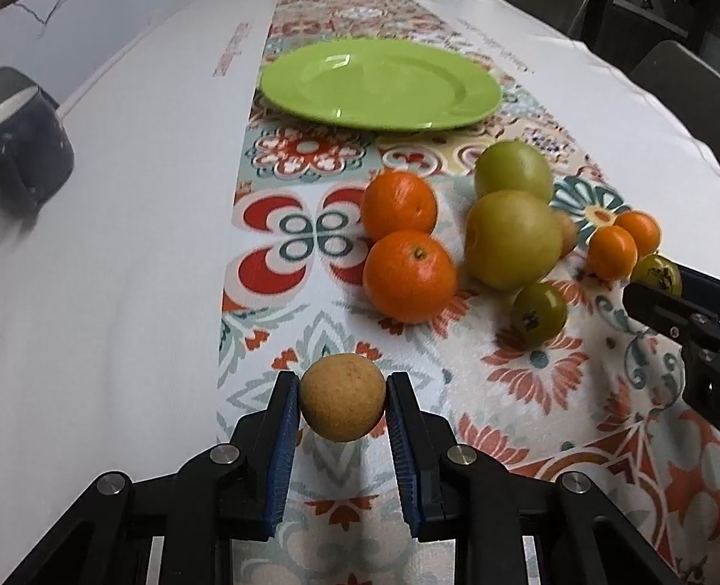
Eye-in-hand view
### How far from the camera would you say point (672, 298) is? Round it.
Its depth is about 5in.

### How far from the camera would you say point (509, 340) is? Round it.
Its depth is about 7in.

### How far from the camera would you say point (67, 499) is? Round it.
Its depth is about 5in.

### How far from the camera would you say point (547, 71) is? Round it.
Its depth is about 16in.

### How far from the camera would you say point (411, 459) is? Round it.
Its depth is about 3in.

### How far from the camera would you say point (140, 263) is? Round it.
Its depth is about 8in.

